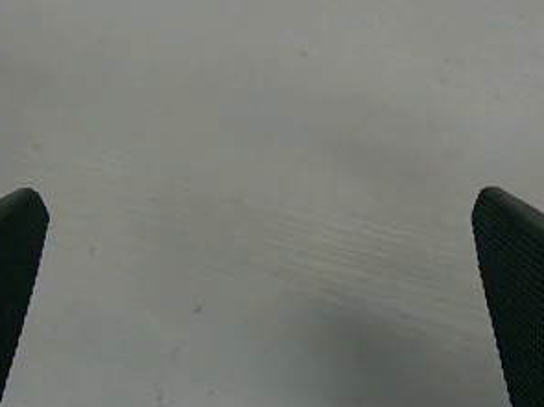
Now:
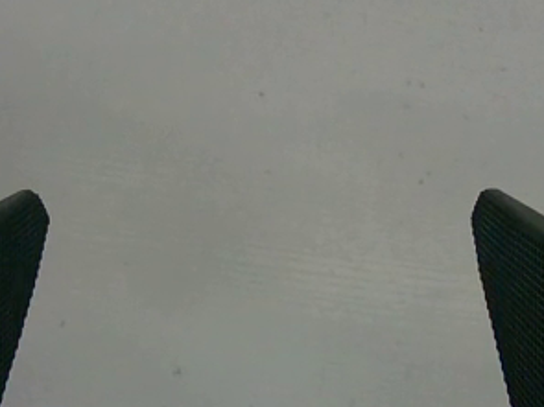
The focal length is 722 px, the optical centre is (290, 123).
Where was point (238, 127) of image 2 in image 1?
[278, 83]
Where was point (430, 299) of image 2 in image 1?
[447, 268]
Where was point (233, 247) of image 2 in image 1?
[262, 197]
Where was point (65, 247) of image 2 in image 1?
[101, 178]
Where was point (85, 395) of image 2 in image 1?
[107, 321]
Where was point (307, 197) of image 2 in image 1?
[338, 157]
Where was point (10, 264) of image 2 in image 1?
on the gripper
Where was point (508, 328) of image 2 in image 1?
on the gripper
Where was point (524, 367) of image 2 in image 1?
on the gripper
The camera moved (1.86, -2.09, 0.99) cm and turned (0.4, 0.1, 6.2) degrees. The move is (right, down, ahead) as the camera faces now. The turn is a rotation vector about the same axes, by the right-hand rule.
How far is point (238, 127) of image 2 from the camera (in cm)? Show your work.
Same point in image 1: (278, 83)
Lens distortion: small
With the camera's turn undone = (278, 83) rotated by (-0.4, -0.1, -6.2) degrees = (273, 90)
Shift in y = 90 - 127 = -37 px
Pixels from centre = 90 - 123 = -33 px
Depth = (focal length * move down - pixels from centre * move ahead) / shift = (722 * (-2.09) - (-33) * 0.99) / (-37) = (-1508.98 - (-32.67)) / (-37) = -1476.31 / (-37) = 39.9 cm
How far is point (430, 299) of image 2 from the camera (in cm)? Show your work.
Same point in image 1: (447, 268)
Lens distortion: small
With the camera's turn undone = (447, 268) rotated by (-0.4, -0.1, -6.2) degrees = (461, 255)
Shift in y = 255 - 299 = -44 px
Pixels from centre = 255 - 123 = 132 px
Depth = (focal length * move down - pixels from centre * move ahead) / shift = (722 * (-2.09) - 132 * 0.99) / (-44) = (-1508.98 - 130.68) / (-44) = -1639.66 / (-44) = 37.3 cm
